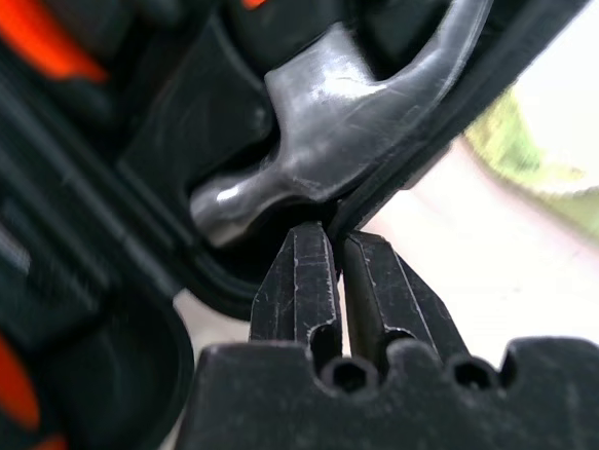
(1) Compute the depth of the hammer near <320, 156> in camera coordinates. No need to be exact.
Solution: 4 inches
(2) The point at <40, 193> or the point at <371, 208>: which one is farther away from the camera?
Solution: the point at <40, 193>
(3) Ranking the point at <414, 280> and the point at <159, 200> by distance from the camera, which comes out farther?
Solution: the point at <159, 200>
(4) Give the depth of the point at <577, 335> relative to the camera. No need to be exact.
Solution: 8 inches
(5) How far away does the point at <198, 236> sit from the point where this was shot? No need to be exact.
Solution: 5 inches
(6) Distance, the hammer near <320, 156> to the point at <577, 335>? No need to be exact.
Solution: 8 inches
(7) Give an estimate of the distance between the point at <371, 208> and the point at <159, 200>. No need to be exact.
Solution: 3 inches
